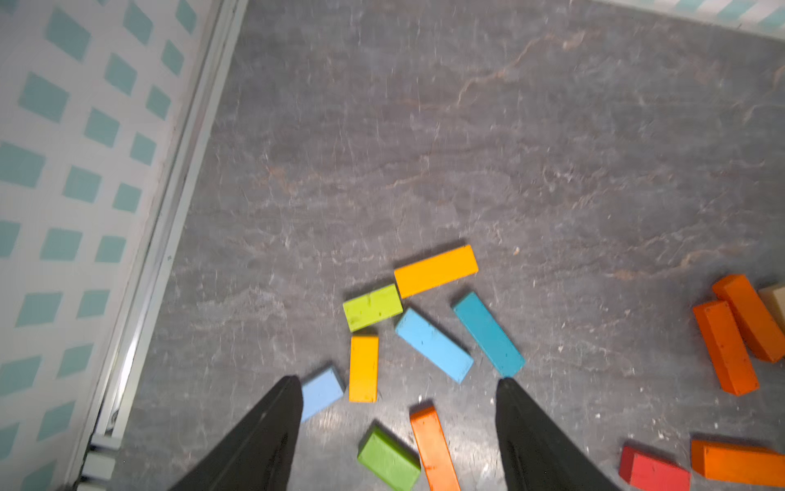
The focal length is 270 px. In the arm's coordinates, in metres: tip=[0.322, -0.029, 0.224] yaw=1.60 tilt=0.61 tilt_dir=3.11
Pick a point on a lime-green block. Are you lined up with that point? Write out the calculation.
Lime-green block: at (377, 305)
Spot straight below the gripper: (388, 317)
Gap right in the picture ≈ -0.013 m
Gap up in the picture ≈ 0.011 m
Picture right, in the arm's axes = (cos(yaw), sin(yaw)) = (cos(1.60), sin(1.60)) = (-0.029, 1.000)
Picture up, in the arm's axes = (-sin(yaw), cos(yaw)) = (-1.000, -0.029)
Move = gap right × picture right + gap up × picture up = -0.013 × (-0.029, 1.000) + 0.011 × (-1.000, -0.029) = (-0.011, -0.013) m
Goal = tip + move = (0.322, -0.029) + (-0.011, -0.013) = (0.311, -0.042) m
Length of the move = √((-0.011)² + (-0.013)²) = 0.017 m
Lined up (within 0.02 m)? 0.017 < 0.02, so yes
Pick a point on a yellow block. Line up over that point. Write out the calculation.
Yellow block: at (454, 264)
Spot straight below the gripper: (388, 317)
Gap right in the picture ≈ 0.072 m
Gap up in the picture ≈ 0.052 m
Picture right, in the arm's axes = (cos(yaw), sin(yaw)) = (cos(1.60), sin(1.60)) = (-0.029, 1.000)
Picture up, in the arm's axes = (-sin(yaw), cos(yaw)) = (-1.000, -0.029)
Move = gap right × picture right + gap up × picture up = 0.072 × (-0.029, 1.000) + 0.052 × (-1.000, -0.029) = (-0.054, 0.070) m
Goal = tip + move = (0.322, -0.029) + (-0.054, 0.070) = (0.268, 0.041) m
Length of the move = √((-0.054)² + 0.070²) = 0.088 m
Lined up before the move (within 0.02 m)? 0.088 ≥ 0.02, so no
